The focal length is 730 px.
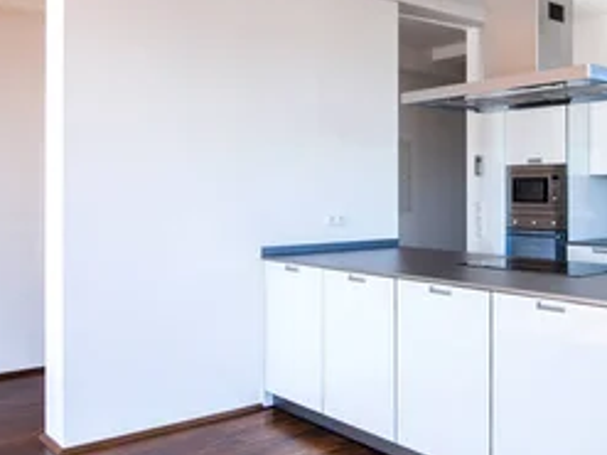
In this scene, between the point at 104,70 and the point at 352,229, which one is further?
the point at 352,229

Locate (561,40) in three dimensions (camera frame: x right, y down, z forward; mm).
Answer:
(1230, -894, 3286)

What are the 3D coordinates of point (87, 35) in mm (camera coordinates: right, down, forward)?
(-1017, -938, 3748)

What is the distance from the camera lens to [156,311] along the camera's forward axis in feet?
13.1

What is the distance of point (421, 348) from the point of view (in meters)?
3.18

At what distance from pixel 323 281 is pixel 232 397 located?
0.92 m

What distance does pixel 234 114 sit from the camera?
4173 millimetres

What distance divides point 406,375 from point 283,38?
2.14 metres

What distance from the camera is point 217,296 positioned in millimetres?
4197

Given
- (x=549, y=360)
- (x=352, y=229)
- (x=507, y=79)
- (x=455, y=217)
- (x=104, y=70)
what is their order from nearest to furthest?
(x=549, y=360) < (x=507, y=79) < (x=104, y=70) < (x=352, y=229) < (x=455, y=217)

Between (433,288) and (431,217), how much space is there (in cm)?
544

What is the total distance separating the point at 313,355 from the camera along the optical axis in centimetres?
392

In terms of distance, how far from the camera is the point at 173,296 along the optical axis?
405 centimetres

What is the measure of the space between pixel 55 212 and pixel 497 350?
225cm

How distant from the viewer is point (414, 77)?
26.9 ft

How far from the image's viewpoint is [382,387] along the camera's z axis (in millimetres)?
3434

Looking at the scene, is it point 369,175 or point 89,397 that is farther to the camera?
point 369,175

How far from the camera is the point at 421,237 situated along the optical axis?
27.4 ft

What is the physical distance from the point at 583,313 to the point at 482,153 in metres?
3.40

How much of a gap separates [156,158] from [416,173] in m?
4.77

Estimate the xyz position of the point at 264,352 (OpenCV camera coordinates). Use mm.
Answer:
(-197, 711, 4359)

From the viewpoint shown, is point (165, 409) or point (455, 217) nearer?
point (165, 409)

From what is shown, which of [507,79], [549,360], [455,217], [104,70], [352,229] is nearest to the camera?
[549,360]
